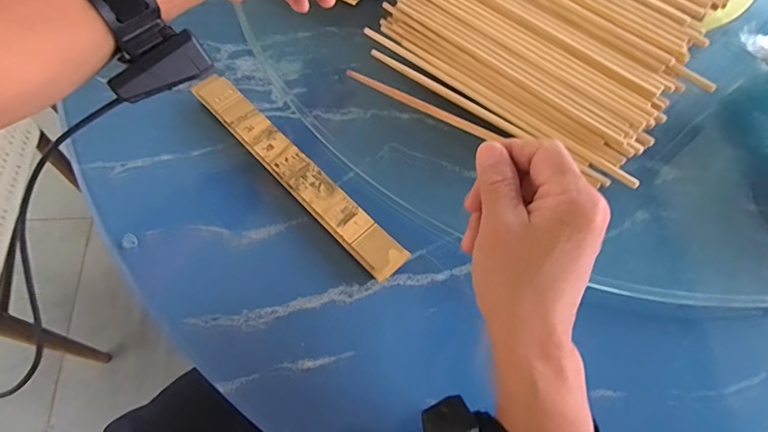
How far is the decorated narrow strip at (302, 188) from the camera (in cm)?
43.2
